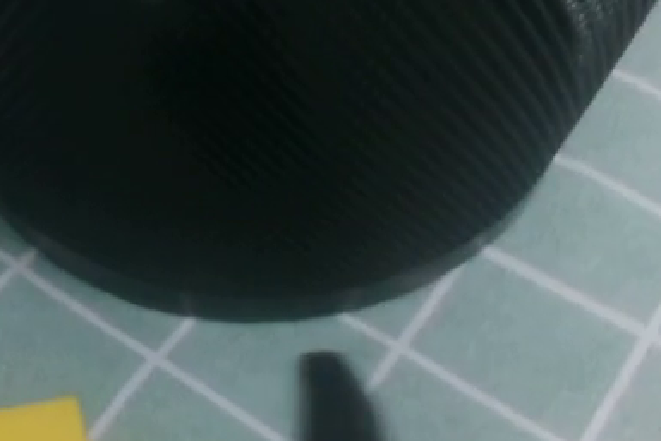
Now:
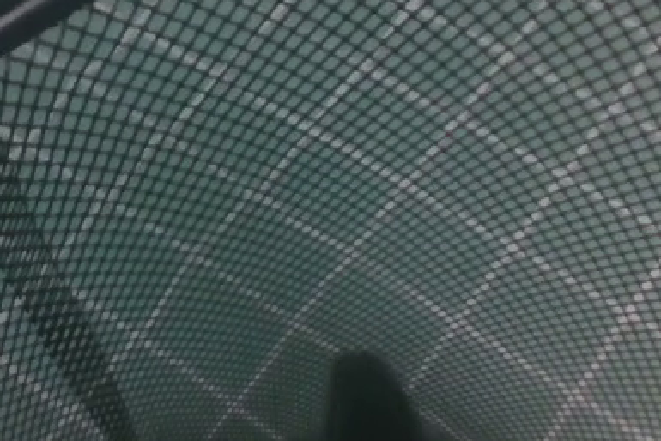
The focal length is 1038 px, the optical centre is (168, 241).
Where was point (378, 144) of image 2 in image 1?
out of view
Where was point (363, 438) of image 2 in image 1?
on the gripper
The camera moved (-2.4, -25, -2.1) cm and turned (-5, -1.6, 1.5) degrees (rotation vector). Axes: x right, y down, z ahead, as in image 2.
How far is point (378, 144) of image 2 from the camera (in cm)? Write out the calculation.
Match in image 1: out of view, so can't triangulate
Depth: about 45.8 cm
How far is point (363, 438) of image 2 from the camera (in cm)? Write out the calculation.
Match in image 1: it moves with the camera, so can't triangulate
Depth: about 9.8 cm
